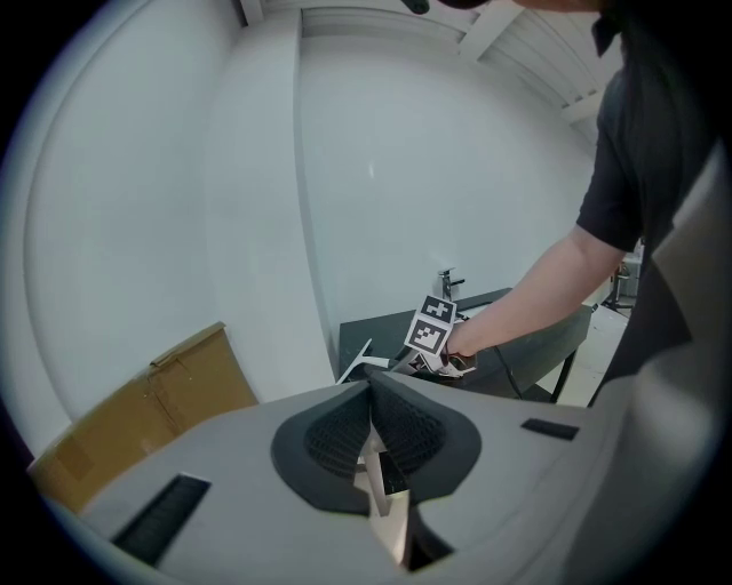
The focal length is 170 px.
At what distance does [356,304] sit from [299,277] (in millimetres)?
307

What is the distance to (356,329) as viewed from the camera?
66.6cm

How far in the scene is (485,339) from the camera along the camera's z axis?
0.257m

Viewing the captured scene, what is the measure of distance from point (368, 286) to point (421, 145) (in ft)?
2.209

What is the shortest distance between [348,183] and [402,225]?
28.1cm

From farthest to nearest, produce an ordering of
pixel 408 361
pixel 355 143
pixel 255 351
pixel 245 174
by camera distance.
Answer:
1. pixel 355 143
2. pixel 255 351
3. pixel 245 174
4. pixel 408 361

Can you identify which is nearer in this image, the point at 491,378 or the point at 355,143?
the point at 491,378

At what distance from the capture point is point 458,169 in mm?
640

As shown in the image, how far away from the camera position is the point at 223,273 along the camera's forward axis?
17.95 inches

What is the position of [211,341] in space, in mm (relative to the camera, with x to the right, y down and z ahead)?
(-452, 145, 389)

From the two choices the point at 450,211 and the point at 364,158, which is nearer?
the point at 364,158

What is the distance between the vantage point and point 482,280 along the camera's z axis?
2.536ft

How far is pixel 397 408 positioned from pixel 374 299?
0.669 metres

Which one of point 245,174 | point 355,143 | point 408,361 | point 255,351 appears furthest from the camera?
point 355,143

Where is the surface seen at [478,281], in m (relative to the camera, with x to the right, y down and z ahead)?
(0.555, -0.048, 0.772)

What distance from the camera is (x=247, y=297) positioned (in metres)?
0.483

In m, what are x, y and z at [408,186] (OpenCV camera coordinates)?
(0.175, -0.440, 0.650)

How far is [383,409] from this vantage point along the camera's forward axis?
89 mm

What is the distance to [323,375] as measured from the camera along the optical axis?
1.875ft

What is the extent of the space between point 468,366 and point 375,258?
52.8 centimetres

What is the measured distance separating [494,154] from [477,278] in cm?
66.2

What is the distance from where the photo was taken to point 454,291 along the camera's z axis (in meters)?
0.772

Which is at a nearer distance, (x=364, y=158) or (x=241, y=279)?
(x=241, y=279)
